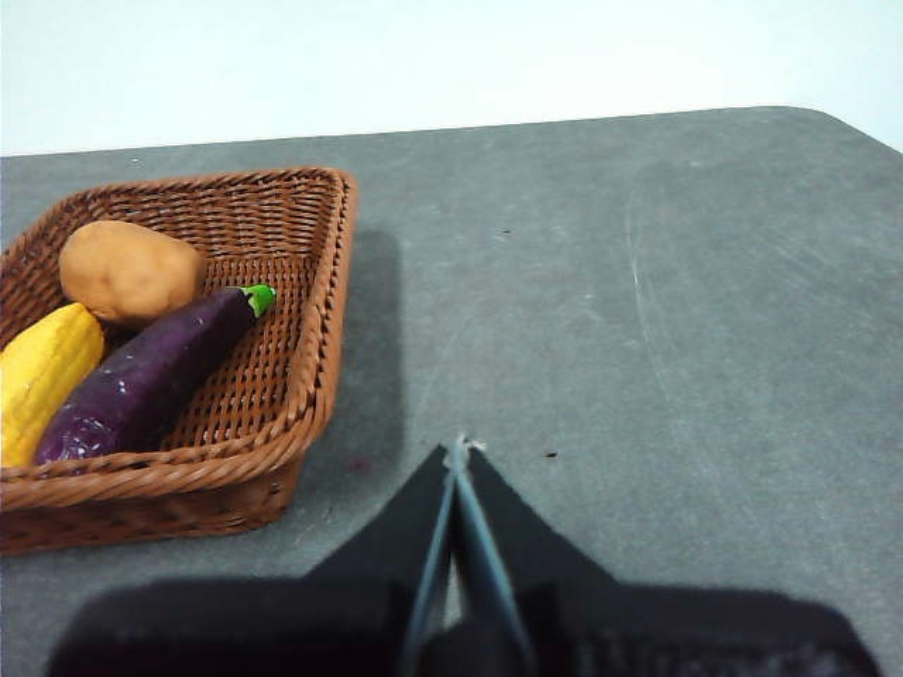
Query: What's the end-to-end length of the potato at 129,271? In inches, please.
Result: 3.1 in
Query: Grasp planning: width of the potato at 129,271? In inches, please.
Result: 2.1 in
